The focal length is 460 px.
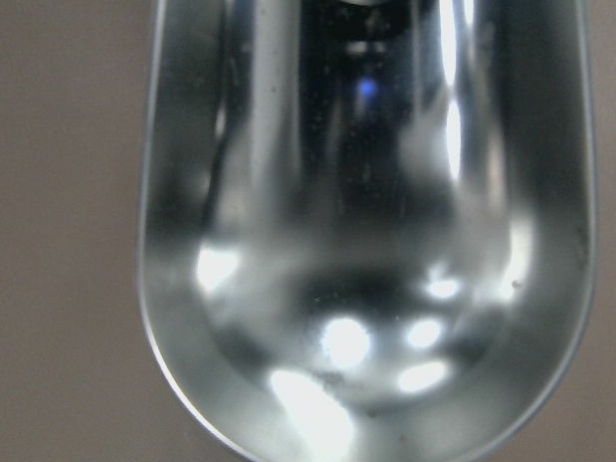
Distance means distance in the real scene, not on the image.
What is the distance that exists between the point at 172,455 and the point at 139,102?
7.01 inches

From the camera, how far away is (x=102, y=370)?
22.9cm

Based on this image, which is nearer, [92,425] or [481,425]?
[481,425]

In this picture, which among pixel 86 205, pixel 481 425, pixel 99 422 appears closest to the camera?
pixel 481 425

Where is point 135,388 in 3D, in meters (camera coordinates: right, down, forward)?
(-0.086, 0.079, 0.232)

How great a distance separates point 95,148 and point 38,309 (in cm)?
8.2

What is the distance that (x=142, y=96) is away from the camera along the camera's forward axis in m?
0.205

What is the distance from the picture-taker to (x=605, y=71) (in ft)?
0.705

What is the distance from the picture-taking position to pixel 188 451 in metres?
0.240

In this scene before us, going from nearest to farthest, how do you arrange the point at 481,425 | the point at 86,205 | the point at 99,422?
1. the point at 481,425
2. the point at 86,205
3. the point at 99,422

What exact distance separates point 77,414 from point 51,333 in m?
0.045

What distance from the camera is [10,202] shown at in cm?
21.0

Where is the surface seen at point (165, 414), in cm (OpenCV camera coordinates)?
(-7.3, 9.4, 23.6)

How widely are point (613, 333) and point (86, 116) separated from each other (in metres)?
0.283

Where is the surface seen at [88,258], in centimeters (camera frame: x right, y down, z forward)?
(-10.3, 1.3, 21.7)

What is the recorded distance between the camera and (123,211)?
214 mm

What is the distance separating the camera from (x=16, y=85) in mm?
201

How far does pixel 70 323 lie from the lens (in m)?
0.223

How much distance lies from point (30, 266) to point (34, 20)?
0.109 metres

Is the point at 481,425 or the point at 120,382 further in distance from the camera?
the point at 120,382

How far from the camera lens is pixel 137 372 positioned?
0.230 meters

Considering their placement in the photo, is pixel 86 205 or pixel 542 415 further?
pixel 542 415

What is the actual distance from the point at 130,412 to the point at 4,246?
0.101m
